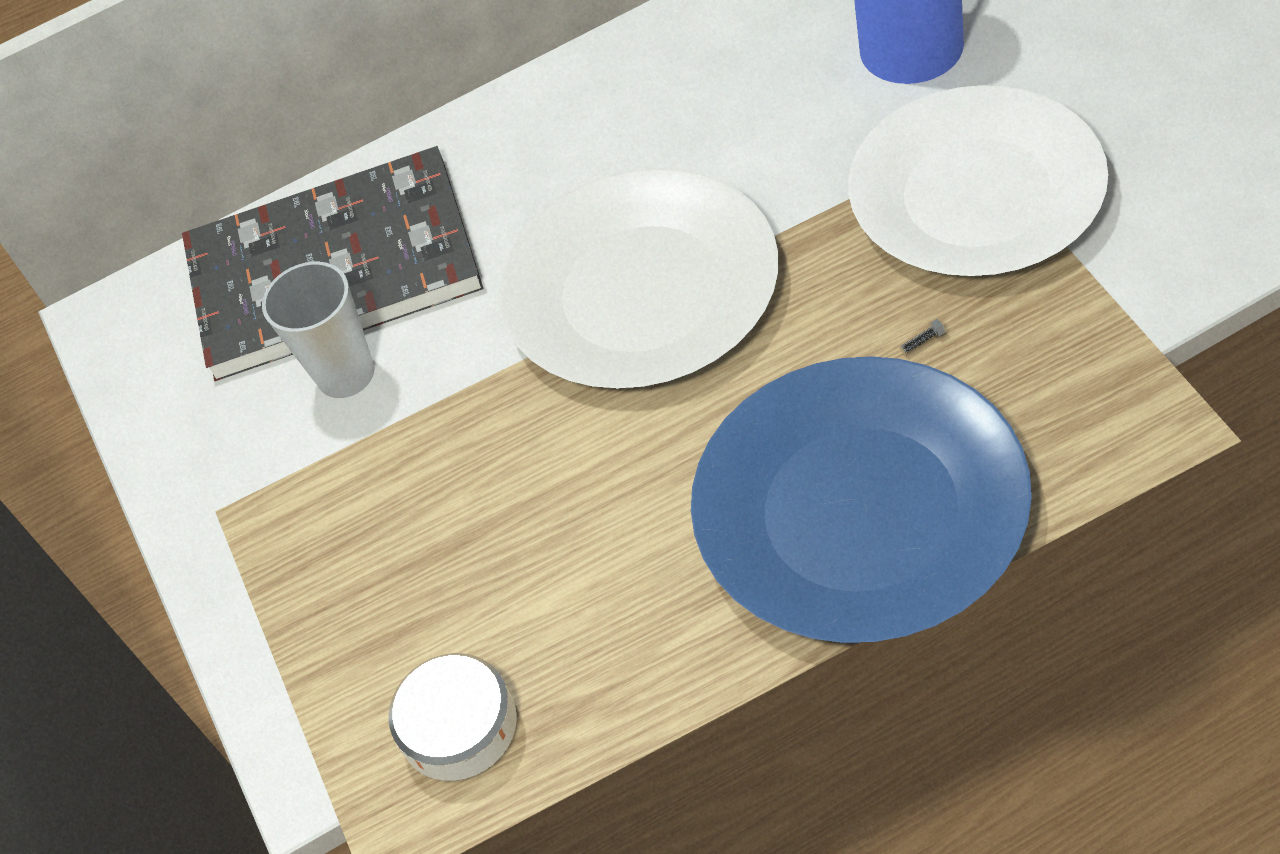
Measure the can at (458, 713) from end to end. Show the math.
Real size ~ 8.3 cm
Edge pixels: (397, 744), (507, 689)
Apparent size = sqrt((507 - 397)**2 + (744 - 689)**2) = 123 px
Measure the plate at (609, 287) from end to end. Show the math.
Real size ~ 22.9 cm
Edge pixels: (504, 322), (773, 233)
Apparent size = sqrt((773 - 504)**2 + (322 - 233)**2) = 283 px
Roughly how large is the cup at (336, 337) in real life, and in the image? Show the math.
Real size ~ 11.1 cm
Edge pixels: (285, 271), (369, 380)
Apparent size = sqrt((369 - 285)**2 + (380 - 271)**2) = 138 px
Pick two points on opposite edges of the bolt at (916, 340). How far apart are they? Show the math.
Real size ~ 3.8 cm
Edge pixels: (901, 351), (942, 324)
Apparent size = sqrt((942 - 901)**2 + (351 - 324)**2) = 49 px
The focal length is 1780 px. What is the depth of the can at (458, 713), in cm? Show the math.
Depth = focal length * real size / apparent size = 1780 * 8.3 / 123 = 120.1 cm
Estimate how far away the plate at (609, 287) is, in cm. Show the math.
Depth = focal length * real size / apparent size = 1780 * 22.9 / 283 = 144.0 cm
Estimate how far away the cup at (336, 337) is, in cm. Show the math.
Depth = focal length * real size / apparent size = 1780 * 11.1 / 138 = 143.2 cm
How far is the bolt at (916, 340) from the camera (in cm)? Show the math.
Depth = focal length * real size / apparent size = 1780 * 3.8 / 49 = 138.0 cm
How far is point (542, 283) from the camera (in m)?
1.464
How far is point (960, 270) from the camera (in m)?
1.381
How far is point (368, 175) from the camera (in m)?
1.560
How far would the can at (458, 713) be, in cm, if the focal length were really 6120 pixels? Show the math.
Depth = focal length * real size / apparent size = 6120 * 8.3 / 123 = 413.0 cm
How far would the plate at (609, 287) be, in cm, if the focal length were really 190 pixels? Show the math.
Depth = focal length * real size / apparent size = 190 * 22.9 / 283 = 15.4 cm
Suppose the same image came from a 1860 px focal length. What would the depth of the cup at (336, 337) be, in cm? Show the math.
Depth = focal length * real size / apparent size = 1860 * 11.1 / 138 = 149.6 cm
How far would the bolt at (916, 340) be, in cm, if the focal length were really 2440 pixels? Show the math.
Depth = focal length * real size / apparent size = 2440 * 3.8 / 49 = 189.2 cm
